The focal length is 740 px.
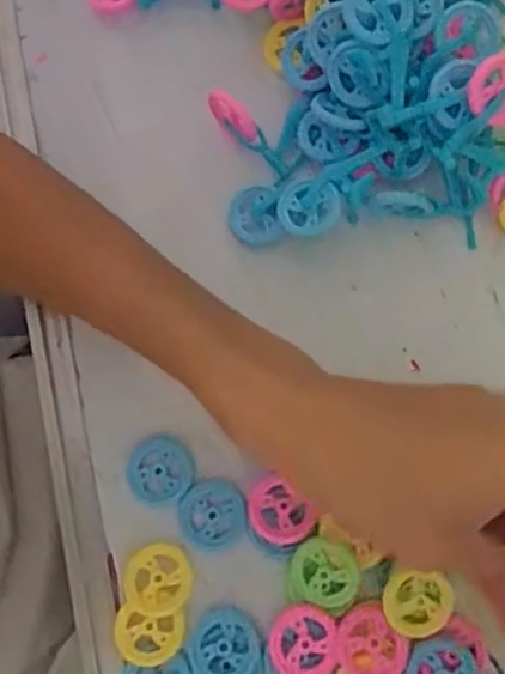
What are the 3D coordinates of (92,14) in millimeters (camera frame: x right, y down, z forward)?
(-80, -164, 376)

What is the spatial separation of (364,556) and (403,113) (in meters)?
0.191

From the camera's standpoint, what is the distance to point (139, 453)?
13.46 inches

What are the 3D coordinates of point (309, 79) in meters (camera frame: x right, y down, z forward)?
(0.028, -0.121, 0.341)

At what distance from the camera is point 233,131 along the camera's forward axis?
1.151 ft

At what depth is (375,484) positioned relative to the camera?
256mm

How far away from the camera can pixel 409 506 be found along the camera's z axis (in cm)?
25.5

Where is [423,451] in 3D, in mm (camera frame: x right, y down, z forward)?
(60, 40, 255)

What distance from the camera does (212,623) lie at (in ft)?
1.073

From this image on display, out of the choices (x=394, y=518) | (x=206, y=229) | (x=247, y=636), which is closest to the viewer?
(x=394, y=518)

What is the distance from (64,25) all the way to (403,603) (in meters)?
0.319

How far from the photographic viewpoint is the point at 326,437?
0.260 metres

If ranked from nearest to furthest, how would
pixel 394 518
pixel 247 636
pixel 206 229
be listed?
pixel 394 518 < pixel 247 636 < pixel 206 229

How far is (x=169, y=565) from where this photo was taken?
33.3 centimetres

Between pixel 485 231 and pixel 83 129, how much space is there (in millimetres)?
204

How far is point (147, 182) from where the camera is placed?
363mm

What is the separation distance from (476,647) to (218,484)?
0.426 feet

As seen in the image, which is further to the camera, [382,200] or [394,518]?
[382,200]

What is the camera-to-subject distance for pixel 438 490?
253mm

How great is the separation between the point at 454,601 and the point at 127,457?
15.5 cm

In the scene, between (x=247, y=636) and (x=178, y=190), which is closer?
(x=247, y=636)
